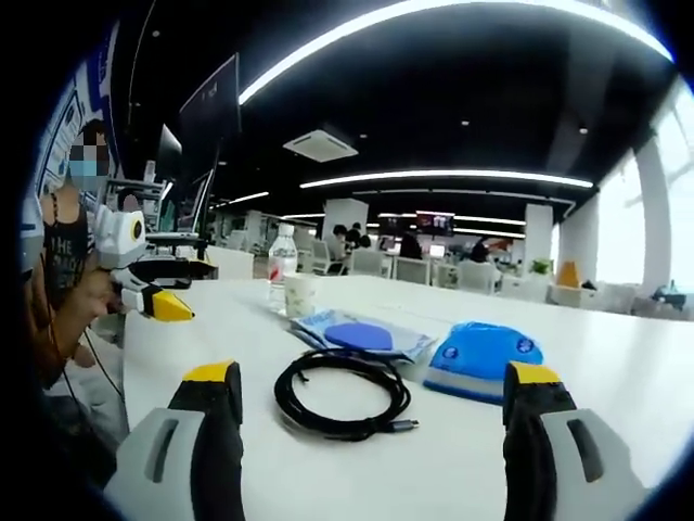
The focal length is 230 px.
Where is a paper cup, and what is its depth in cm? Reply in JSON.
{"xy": [299, 284], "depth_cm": 39.5}
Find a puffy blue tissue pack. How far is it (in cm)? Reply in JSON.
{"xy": [468, 364], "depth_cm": 21.4}
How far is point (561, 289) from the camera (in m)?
2.35
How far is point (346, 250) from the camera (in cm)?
359.8
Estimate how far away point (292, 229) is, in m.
0.45
